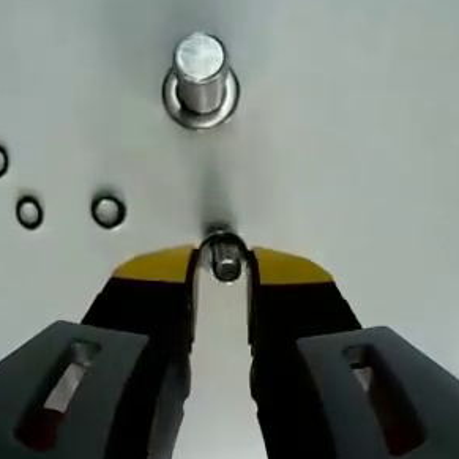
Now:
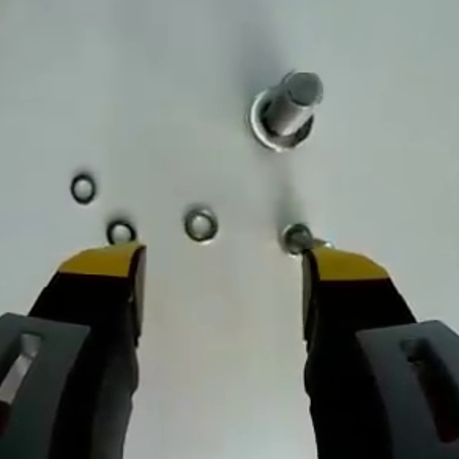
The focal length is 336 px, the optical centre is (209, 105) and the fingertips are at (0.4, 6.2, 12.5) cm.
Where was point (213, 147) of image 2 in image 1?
[128, 123]
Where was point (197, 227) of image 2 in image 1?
[104, 212]
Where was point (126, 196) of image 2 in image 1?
[37, 172]
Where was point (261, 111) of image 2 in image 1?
[175, 86]
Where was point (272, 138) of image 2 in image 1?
[189, 116]
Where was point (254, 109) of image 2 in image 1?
[171, 85]
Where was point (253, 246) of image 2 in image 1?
[166, 237]
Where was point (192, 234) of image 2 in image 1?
[99, 219]
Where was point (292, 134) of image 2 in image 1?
[210, 113]
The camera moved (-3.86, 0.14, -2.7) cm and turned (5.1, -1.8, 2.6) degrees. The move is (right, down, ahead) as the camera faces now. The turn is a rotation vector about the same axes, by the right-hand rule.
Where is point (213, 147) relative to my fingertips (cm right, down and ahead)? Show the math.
Same point in image 1: (128, 123)
Lens distortion: small
Corrected for the turn = (128, 123) rotated by (-5.1, 1.8, -2.6) degrees = (140, 156)
Disparity in x = 140 - 213 = -73 px
Pixels from centre = 140 - 209 = -69 px
Depth = (focal length · move right - pixels from centre · move ahead) / disparity = (336 · (-3.86) - (-69) · (-2.7)) / (-73) = (-1296.96 - 186.3) / (-73) = -1483.26 / (-73) = 20.3 cm
Right of the camera = (x - centre x) · depth / focal length = (213 - 209) · 20.3 / 336 = 0.2 cm
Down from the camera = (y - centre y) · depth / focal length = (147 - 105) · 20.3 / 336 = 2.5 cm
Offset = (right, down, depth) - fingertips = (0.2, 2.5, 20.3) - (0.4, 6.2, 12.5) = (-0.2, -3.7, 7.8) cm
Would the fingertips close on that exact spot? no
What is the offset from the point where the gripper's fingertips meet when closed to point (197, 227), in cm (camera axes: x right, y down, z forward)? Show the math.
Same point in image 1: (104, 212)
Lens distortion: too large to triangulate
Depth ≈ 18.3 cm
Right of the camera ≈ -0.6 cm
Down from the camera ≈ 7.0 cm
Offset = (right, down, depth) - fingertips = (-0.6, 7.0, 18.3) - (0.4, 6.2, 12.5) = (-1.0, 0.8, 5.8) cm
Would the fingertips close on that exact spot? no
